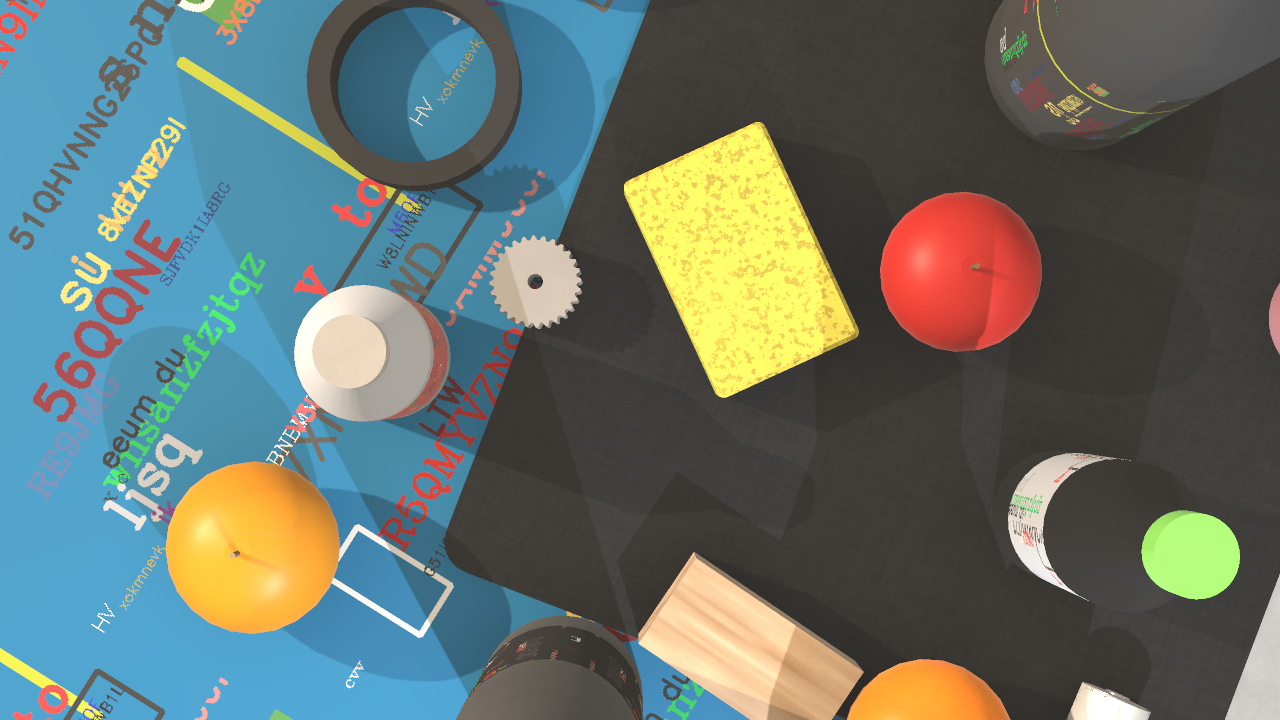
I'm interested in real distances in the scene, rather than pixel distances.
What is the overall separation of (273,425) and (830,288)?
0.27 metres

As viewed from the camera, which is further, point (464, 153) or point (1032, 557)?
point (464, 153)

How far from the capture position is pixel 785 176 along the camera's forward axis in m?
0.88

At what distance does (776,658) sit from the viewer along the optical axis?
2.879 feet

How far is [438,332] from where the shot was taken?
0.88 m

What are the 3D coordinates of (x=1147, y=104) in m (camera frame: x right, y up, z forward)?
(0.200, 0.101, 0.771)

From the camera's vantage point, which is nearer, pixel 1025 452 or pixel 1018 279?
pixel 1018 279

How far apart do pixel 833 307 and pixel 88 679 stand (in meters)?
0.39

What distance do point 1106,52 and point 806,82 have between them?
0.21m

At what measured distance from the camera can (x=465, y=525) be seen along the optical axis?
3.001 feet

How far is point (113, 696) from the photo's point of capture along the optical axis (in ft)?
3.00

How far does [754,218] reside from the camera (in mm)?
883

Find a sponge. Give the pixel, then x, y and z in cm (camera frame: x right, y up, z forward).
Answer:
(740,260), at (4.5, 4.5, 88.2)

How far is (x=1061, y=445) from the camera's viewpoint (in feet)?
3.00

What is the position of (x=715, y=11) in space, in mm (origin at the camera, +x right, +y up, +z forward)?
(35, 163, 919)

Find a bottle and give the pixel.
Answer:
(371,354)

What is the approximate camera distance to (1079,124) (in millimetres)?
848

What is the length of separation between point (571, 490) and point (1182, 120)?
0.33 m
